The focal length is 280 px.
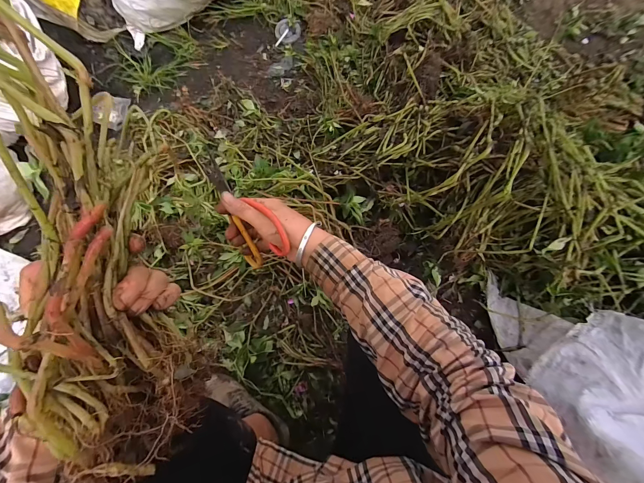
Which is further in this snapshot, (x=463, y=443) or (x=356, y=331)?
(x=356, y=331)

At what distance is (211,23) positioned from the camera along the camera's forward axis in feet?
3.38

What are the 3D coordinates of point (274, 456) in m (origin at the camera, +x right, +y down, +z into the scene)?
(-0.072, 0.327, 0.422)

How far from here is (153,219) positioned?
2.355 ft

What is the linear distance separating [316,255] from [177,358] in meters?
0.17

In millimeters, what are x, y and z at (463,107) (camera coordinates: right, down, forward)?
(347, -331, 683)

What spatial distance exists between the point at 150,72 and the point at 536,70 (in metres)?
1.44

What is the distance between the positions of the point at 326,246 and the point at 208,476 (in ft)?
1.19

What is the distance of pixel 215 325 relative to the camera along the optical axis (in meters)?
0.72

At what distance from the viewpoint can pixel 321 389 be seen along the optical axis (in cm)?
66.8

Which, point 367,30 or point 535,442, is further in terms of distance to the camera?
point 367,30

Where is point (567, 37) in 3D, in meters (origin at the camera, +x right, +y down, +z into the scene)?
(1.029, -0.854, 1.163)

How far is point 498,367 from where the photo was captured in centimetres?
25.1

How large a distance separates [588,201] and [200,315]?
0.85 m

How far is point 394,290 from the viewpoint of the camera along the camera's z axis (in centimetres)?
30.2

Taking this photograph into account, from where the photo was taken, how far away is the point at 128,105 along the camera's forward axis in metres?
0.97

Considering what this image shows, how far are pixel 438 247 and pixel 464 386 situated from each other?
45.2 centimetres

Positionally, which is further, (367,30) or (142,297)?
(367,30)

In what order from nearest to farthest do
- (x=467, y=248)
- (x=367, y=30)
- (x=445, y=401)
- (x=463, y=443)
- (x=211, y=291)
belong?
1. (x=463, y=443)
2. (x=445, y=401)
3. (x=467, y=248)
4. (x=211, y=291)
5. (x=367, y=30)

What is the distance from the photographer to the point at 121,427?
8.63 inches

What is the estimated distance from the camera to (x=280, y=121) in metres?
0.90

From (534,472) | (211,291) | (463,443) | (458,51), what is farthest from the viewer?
(458,51)

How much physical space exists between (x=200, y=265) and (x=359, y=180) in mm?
481
